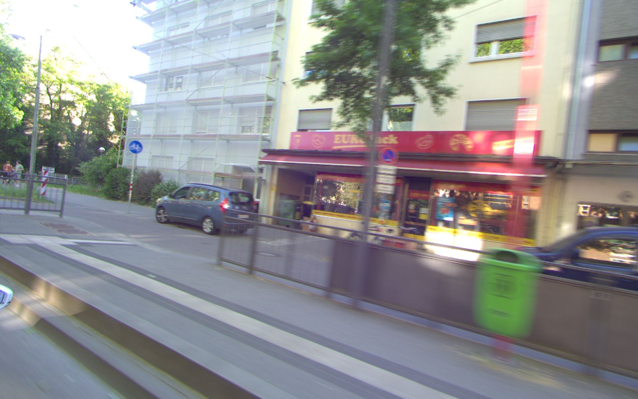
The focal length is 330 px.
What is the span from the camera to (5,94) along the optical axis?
25.8m

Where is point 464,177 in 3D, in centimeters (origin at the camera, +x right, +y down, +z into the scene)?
(484, -100, 1100)

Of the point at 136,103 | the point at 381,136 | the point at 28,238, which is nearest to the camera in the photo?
the point at 381,136

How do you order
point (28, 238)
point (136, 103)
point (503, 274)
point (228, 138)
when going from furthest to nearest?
point (136, 103), point (228, 138), point (28, 238), point (503, 274)

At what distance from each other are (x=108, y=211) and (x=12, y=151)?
31716 mm

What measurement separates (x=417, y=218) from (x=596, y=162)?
307 inches

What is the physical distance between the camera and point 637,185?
9.81 m

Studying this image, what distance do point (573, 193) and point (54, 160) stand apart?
49621 millimetres

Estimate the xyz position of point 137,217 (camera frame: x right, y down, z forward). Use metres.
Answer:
(-7.78, 0.39, 13.90)

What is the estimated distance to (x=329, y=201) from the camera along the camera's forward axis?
1663 centimetres

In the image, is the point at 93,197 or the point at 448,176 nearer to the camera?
the point at 448,176

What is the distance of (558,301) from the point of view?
10.6ft

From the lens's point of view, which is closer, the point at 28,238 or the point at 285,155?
the point at 28,238

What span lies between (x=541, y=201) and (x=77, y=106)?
161 feet

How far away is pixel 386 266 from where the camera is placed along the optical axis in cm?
407

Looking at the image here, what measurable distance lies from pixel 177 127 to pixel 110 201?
20.6 feet

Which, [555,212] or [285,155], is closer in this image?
[555,212]

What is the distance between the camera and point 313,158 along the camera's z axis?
1467 centimetres

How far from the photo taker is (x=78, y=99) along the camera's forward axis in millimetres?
41591

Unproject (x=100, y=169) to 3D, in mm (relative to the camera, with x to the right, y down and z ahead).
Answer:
(-16225, -2746, 24142)

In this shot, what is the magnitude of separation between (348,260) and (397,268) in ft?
2.18

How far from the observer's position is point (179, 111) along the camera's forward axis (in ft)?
69.2

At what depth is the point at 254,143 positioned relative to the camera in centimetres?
1755
